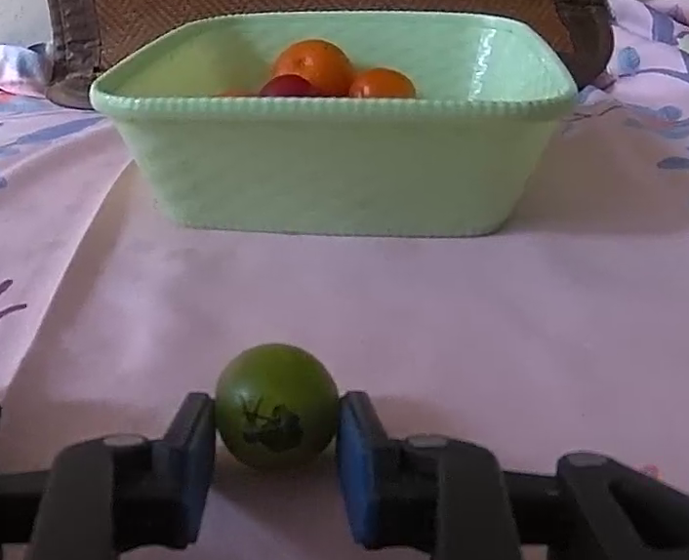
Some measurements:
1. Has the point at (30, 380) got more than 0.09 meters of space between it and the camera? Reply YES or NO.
YES.
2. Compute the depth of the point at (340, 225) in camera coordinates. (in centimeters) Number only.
25.5
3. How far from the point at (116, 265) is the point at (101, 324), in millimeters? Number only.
34
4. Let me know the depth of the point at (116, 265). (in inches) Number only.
9.4
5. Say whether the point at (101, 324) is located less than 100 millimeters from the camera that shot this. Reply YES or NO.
NO.
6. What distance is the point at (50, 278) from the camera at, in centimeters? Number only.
23.5
